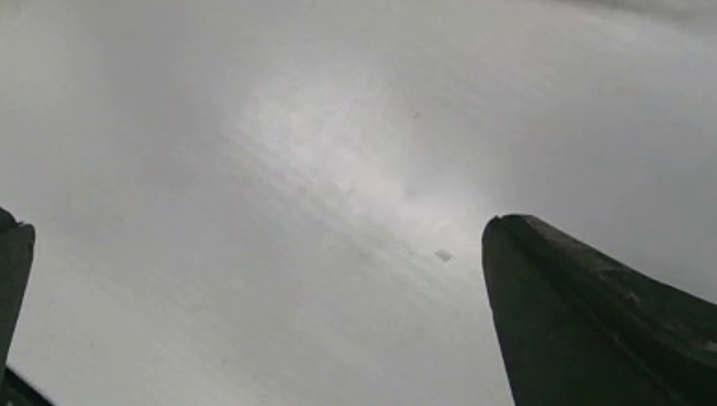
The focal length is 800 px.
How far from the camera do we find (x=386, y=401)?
0.932ft

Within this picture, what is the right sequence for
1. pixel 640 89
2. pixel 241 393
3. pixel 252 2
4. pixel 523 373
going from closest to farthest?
pixel 523 373 → pixel 640 89 → pixel 252 2 → pixel 241 393

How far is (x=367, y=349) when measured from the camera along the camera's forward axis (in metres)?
0.282

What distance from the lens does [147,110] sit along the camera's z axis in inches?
11.36

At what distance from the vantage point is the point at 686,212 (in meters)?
0.246

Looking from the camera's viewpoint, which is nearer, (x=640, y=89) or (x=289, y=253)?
(x=640, y=89)

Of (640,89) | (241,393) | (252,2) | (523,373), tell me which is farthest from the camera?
(241,393)

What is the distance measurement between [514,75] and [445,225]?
2.08 inches

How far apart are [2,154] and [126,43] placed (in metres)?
0.075

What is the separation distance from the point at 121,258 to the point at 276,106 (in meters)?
0.089

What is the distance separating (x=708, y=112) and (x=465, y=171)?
2.80 inches

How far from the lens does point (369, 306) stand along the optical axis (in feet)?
0.915

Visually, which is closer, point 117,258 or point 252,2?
point 252,2

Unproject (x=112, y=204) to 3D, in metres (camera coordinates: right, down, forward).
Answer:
(-0.095, 0.001, 0.301)

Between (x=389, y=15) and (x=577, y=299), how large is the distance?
0.166 meters

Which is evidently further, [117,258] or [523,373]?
[117,258]

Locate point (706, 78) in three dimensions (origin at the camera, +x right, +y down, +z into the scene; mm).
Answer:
(98, -36, 237)

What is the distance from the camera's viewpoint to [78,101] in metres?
0.296

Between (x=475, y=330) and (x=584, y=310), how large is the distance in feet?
0.539

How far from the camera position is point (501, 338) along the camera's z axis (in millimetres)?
146

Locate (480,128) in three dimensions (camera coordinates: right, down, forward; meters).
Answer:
(0.038, -0.024, 0.257)

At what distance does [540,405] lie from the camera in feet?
0.413

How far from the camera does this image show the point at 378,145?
26.7cm
